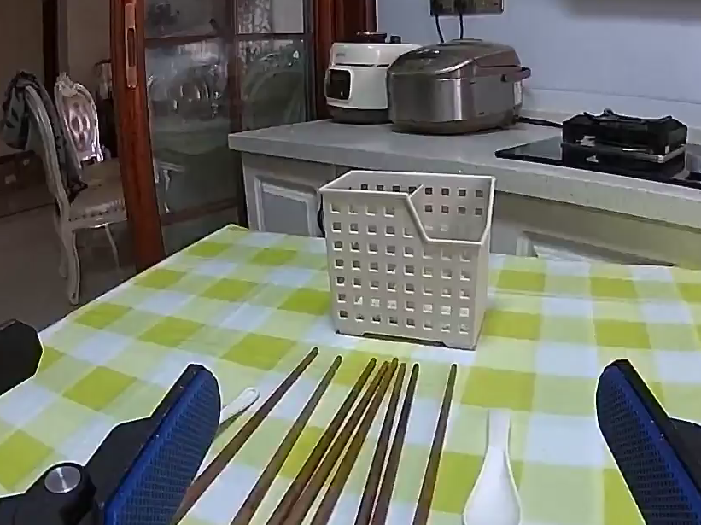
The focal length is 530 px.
Can I get the width of the white perforated utensil basket? (in centimeters) Roughly is fine.
=> 15 centimeters
